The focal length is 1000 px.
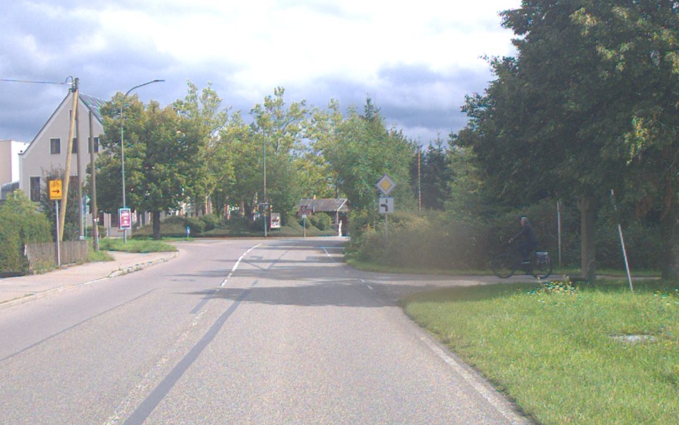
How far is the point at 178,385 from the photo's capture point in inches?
390

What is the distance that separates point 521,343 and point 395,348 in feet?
5.25

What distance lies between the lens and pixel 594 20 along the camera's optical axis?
2012cm

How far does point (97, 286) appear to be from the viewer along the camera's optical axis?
1010 inches

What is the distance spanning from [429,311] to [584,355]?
18.4 ft

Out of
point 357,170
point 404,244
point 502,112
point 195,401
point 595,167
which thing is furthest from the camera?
point 357,170

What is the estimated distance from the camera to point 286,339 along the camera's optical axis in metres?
14.0

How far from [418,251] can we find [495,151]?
13.1m

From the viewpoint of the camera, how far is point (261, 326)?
52.5 ft

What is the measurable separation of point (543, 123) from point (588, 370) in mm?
13765

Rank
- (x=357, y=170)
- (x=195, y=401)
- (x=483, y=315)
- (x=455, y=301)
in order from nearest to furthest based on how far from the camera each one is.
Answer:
(x=195, y=401), (x=483, y=315), (x=455, y=301), (x=357, y=170)

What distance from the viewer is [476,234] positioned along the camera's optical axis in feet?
117

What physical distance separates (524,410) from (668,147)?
1314 cm

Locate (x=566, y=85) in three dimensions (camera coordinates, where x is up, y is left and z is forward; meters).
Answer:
(2.58, -4.84, 21.48)

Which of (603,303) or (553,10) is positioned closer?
(603,303)

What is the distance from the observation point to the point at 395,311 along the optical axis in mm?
18785

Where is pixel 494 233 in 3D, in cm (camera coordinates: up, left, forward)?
(-73, -548, 3533)

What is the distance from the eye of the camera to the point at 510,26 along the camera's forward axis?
75.8ft

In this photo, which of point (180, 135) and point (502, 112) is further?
point (180, 135)

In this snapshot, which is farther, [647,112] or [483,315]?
[647,112]

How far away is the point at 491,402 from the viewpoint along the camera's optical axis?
8.91 metres

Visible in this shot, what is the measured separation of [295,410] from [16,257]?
86.0 ft

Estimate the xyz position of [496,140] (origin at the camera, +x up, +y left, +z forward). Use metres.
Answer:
(1.61, -3.68, 23.53)
